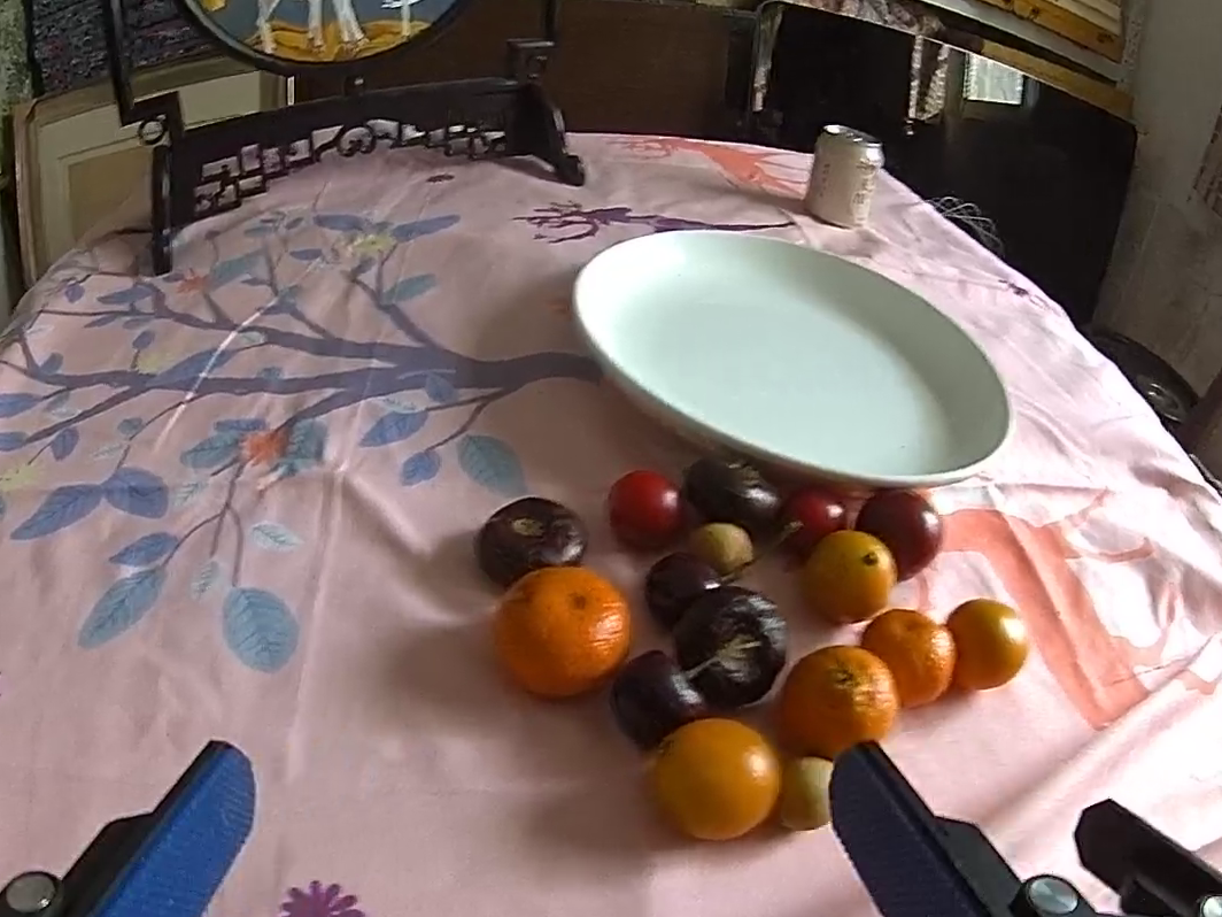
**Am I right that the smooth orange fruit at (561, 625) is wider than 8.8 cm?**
No

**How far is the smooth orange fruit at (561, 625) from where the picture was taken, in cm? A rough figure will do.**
22 cm

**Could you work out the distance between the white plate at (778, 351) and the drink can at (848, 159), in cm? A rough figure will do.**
31 cm

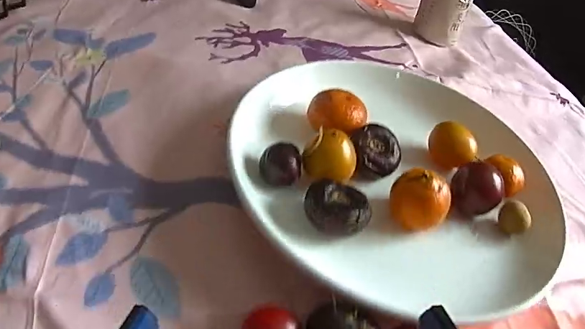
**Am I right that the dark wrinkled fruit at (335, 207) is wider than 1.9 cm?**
Yes

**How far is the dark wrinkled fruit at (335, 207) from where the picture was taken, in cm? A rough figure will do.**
26 cm

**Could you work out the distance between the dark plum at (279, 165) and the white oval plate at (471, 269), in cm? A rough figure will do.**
15 cm

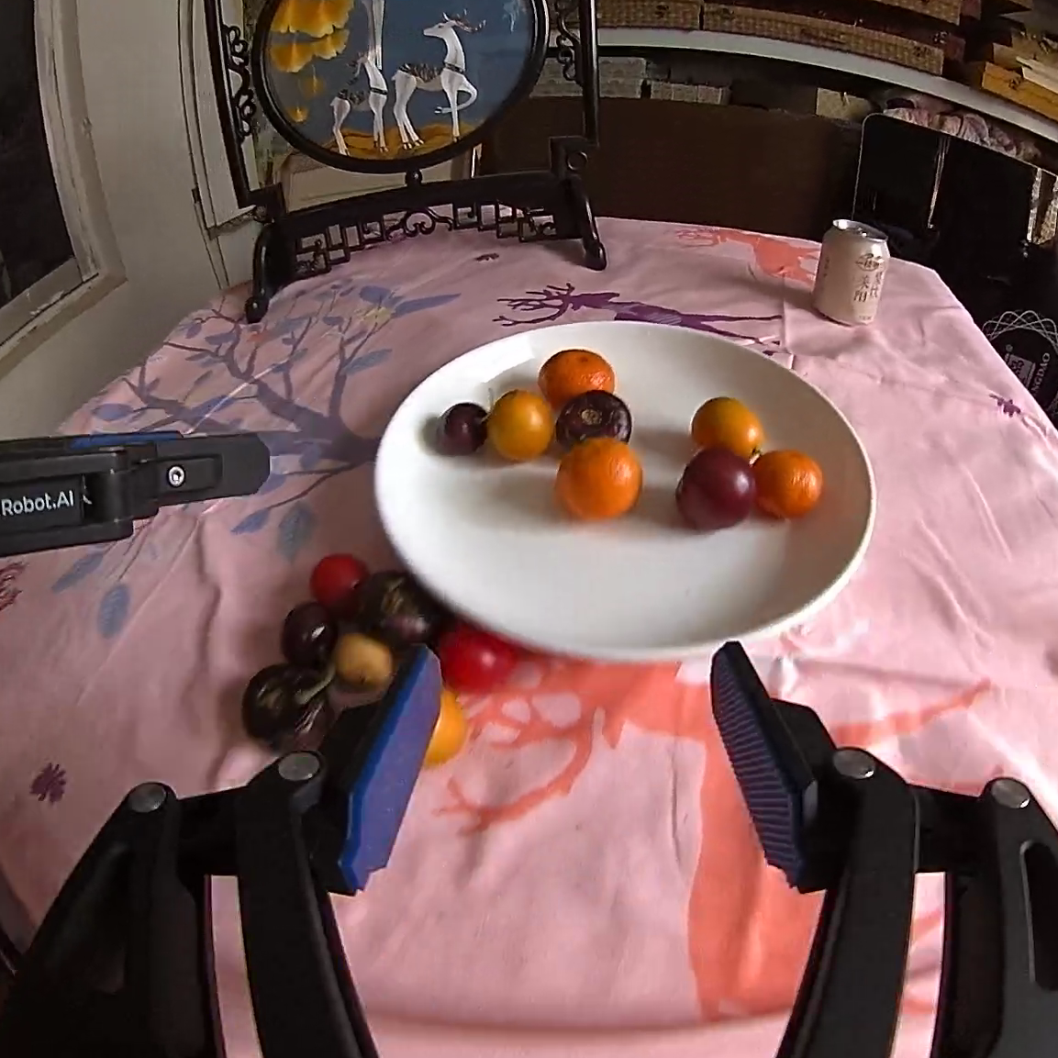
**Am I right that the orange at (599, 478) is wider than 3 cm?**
Yes

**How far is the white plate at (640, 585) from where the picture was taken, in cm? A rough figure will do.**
25 cm

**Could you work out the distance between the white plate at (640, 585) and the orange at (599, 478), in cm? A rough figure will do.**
5 cm

